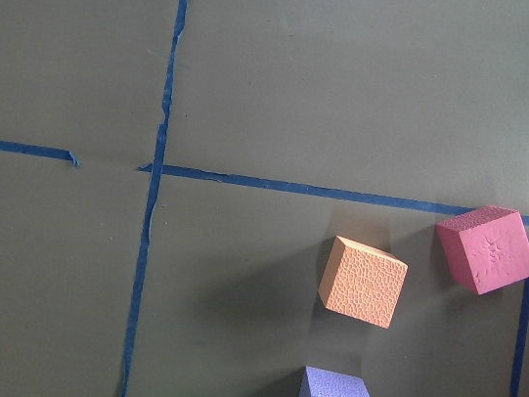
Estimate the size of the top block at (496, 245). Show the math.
Actual span ≈ 7.6 cm
Edge pixels: (448, 262), (526, 235)
Apparent span = √((526 - 448)² + (262 - 235)²) = 83 px
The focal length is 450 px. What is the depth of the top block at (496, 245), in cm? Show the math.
Distance from the camera = focal length × actual span / apparent span = 450 × 7.6 / 83 = 41.2 cm
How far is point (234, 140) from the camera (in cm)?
46.3
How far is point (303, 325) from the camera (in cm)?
46.3
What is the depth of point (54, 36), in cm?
45.7
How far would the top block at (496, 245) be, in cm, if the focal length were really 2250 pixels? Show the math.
Distance from the camera = focal length × actual span / apparent span = 2250 × 7.6 / 83 = 206.0 cm
